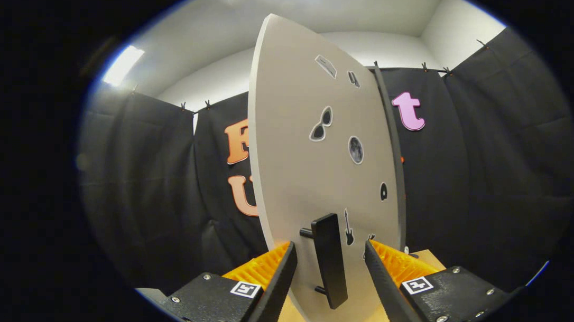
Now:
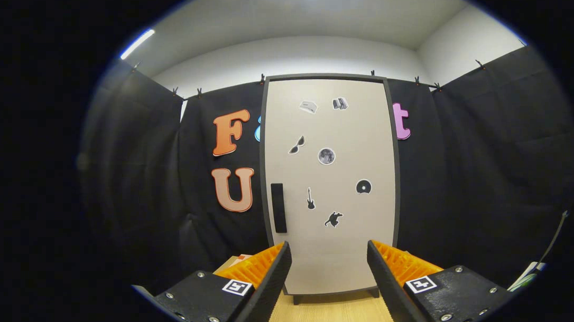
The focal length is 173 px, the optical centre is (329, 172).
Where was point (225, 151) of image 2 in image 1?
[239, 158]
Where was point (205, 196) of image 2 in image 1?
[224, 203]
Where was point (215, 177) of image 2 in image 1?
[232, 184]
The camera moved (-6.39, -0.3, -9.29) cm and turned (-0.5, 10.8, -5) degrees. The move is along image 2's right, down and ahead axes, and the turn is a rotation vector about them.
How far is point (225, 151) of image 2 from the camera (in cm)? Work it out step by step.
Same point in image 1: (239, 158)
Lens distortion: too large to triangulate
Depth ≈ 88.1 cm
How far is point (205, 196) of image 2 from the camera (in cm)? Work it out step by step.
Same point in image 1: (224, 203)
Lens distortion: too large to triangulate
Depth ≈ 86.8 cm
